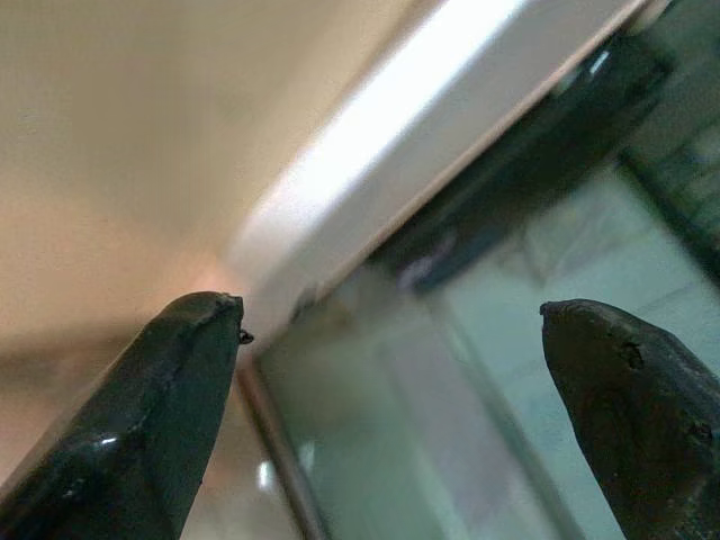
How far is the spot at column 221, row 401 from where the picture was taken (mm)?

92 millimetres

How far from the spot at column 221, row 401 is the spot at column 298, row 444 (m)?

0.841 metres

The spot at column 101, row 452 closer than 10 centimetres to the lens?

Yes

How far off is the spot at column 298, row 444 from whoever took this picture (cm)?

86.7 centimetres

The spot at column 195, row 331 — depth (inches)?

2.9 inches

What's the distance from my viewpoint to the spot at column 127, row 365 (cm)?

6.7 centimetres

